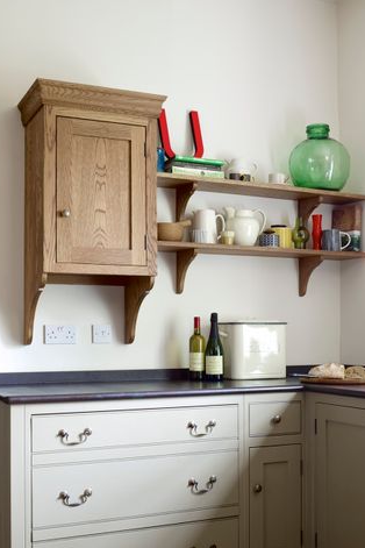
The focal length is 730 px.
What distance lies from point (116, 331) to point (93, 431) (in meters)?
0.76

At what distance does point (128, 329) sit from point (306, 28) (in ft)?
6.28

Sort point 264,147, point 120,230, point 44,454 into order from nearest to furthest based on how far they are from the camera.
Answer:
point 44,454 < point 120,230 < point 264,147

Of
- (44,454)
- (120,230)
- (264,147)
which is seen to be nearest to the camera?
(44,454)

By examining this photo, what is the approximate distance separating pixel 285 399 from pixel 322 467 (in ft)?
1.02

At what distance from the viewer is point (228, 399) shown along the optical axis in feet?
9.38

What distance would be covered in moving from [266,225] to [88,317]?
1.05m

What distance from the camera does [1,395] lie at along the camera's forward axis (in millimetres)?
2532

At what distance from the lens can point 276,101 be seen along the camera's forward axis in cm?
384

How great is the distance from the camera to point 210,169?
3.40 meters

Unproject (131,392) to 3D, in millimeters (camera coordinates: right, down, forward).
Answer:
(-187, 440, 2661)

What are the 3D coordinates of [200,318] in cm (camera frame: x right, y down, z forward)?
(9, 22, 348)

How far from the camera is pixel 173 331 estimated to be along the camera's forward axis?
3425 millimetres

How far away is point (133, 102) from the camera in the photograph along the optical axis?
9.86ft

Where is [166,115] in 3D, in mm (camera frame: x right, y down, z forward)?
(-75, -741, 3546)

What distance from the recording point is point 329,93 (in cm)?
401

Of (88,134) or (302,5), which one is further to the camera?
(302,5)

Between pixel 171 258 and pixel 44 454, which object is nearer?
pixel 44 454

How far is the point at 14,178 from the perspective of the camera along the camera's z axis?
10.4 ft

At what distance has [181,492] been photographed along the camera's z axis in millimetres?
2736

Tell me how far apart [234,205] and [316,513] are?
1520mm

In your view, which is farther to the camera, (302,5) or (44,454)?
(302,5)

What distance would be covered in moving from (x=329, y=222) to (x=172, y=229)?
1027mm
